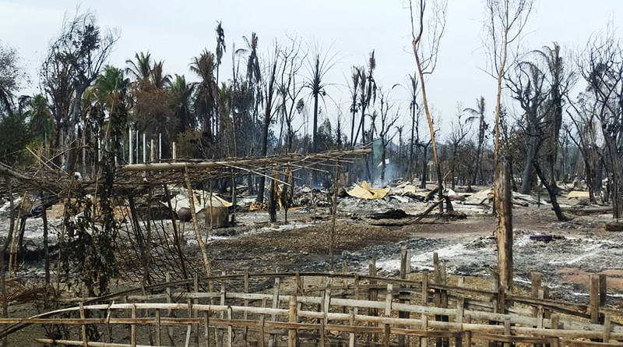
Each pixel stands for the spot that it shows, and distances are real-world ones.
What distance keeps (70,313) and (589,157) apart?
121ft

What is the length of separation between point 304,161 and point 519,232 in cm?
1040

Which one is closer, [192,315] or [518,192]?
[192,315]

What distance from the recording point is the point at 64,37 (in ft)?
91.7

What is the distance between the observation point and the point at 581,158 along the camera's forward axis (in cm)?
5316

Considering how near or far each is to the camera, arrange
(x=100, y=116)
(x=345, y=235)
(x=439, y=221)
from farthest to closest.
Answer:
(x=439, y=221) → (x=345, y=235) → (x=100, y=116)

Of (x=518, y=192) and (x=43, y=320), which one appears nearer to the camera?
(x=43, y=320)

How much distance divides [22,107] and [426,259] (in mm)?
35297

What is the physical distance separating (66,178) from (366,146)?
13.9ft

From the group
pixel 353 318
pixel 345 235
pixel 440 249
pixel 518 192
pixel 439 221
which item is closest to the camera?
pixel 353 318

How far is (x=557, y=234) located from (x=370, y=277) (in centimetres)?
1169

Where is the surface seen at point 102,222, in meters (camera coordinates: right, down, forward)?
(-2.49, 0.58, 5.86)

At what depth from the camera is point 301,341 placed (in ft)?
16.4

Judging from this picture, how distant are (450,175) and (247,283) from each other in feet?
133

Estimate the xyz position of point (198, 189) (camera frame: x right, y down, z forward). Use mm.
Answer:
(-4335, 626, 18859)

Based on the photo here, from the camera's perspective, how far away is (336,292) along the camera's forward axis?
244 inches

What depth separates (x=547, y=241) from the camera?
13.4 m

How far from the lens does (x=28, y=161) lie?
20.1m

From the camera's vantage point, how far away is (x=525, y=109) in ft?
90.5

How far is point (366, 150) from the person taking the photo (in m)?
7.11

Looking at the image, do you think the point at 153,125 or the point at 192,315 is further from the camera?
the point at 153,125

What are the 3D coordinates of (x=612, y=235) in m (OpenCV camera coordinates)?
(8.60, 1.78, 14.08)

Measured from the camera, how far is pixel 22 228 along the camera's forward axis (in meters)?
8.14
